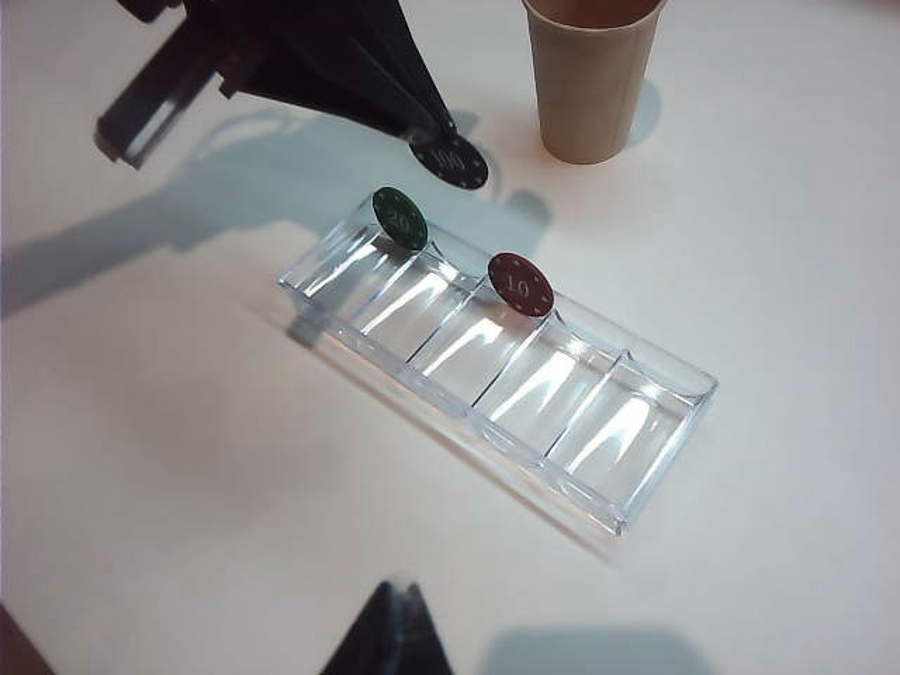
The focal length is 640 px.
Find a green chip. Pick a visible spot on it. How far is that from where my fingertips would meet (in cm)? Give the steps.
Where the fingertips would meet: pixel (398, 584), depth ≈ 9.6 cm
Green chip: pixel (398, 214), depth ≈ 34.5 cm
Ahead = object depth - fingertip depth = 34.5 - 9.6 = 24.9 cm
Right of the fingertips ≈ -2.3 cm
Down from the fingertips ≈ -10.2 cm
Distance = √(ahead² + right² + down²) = √(24.9² + (-2.3)² + (-10.2)²) = 27.0 cm
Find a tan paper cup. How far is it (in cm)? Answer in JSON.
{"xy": [588, 42], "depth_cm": 30.5}
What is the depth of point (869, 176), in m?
0.353
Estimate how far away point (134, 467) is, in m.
0.312
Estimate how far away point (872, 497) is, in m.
0.265
